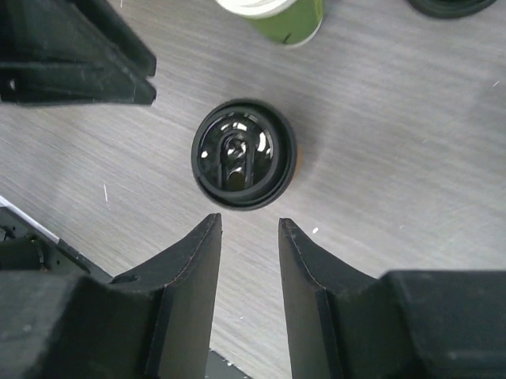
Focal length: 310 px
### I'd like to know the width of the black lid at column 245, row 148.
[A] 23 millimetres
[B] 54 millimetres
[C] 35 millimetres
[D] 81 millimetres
D

